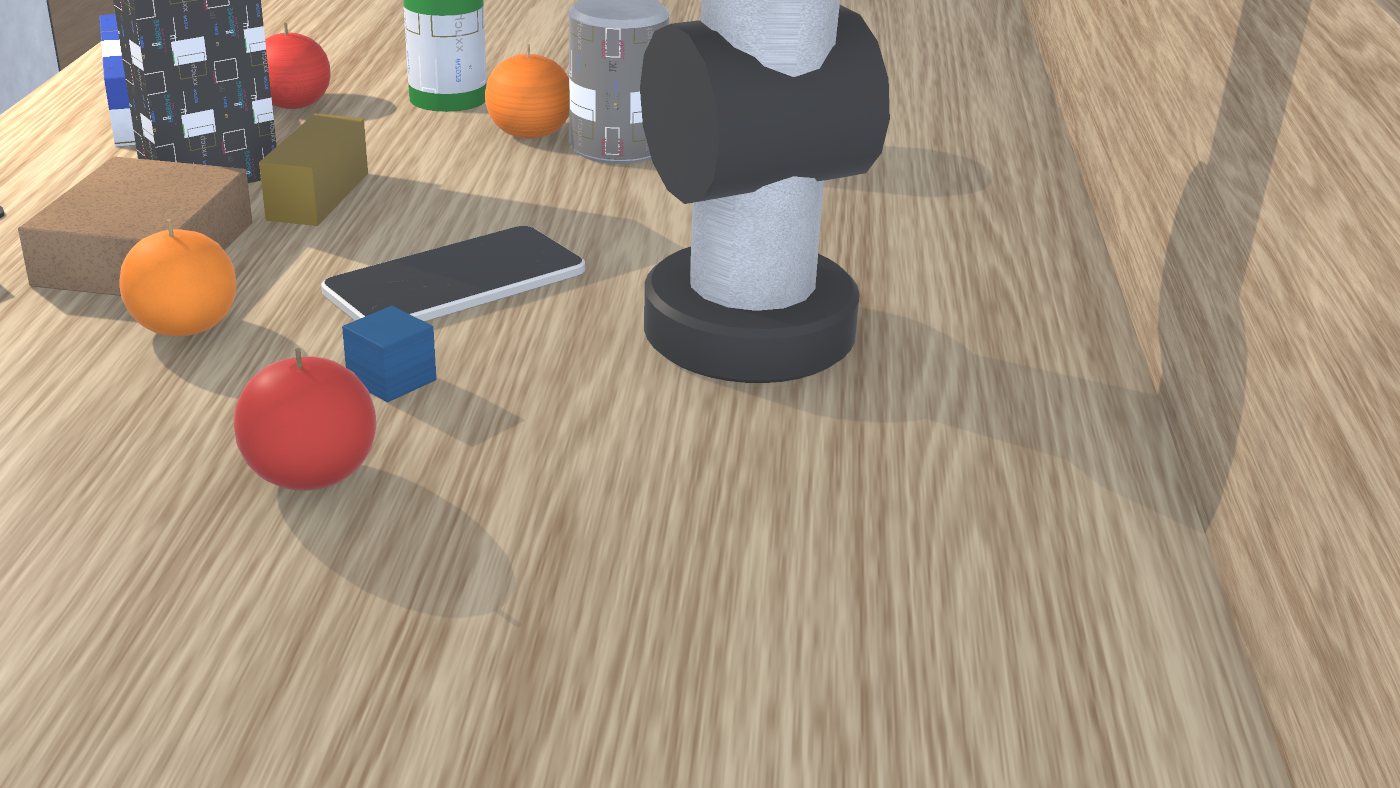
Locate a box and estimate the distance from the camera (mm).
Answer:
(128,215), 961 mm

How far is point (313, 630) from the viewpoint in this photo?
0.68 m

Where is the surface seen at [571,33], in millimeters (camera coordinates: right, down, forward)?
(-94, -263, 1136)

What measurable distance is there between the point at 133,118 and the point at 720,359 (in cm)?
47.9

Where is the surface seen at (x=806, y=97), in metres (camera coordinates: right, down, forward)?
(0.056, -0.157, 0.824)

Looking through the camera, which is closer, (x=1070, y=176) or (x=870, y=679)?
(x=870, y=679)

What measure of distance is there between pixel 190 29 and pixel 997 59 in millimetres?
723

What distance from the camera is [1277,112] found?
0.70 metres

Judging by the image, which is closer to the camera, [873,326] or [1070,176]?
[873,326]

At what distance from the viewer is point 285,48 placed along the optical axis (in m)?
1.21

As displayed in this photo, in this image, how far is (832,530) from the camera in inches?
30.09

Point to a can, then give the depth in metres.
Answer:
(610,77), 1.130 metres

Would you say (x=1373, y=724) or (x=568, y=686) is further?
(x=568, y=686)

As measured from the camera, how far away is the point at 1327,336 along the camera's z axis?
0.62m

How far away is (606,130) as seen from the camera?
1.15 m

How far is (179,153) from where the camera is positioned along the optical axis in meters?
1.07

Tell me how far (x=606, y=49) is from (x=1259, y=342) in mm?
570

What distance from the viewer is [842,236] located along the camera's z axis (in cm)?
106.8

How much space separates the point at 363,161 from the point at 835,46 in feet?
1.40
